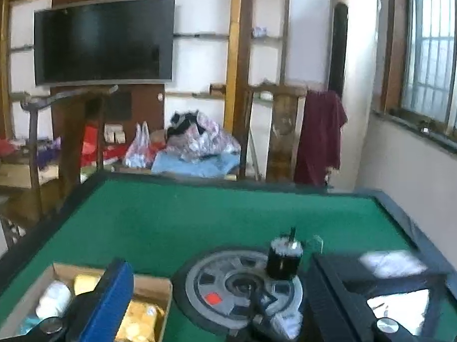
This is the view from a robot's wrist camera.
In this picture, the grey round disc is positioned, with respect to the yellow packet, to the right.
To place the white bottle at the black motor, the robot would have to move it horizontally to the right in the image.
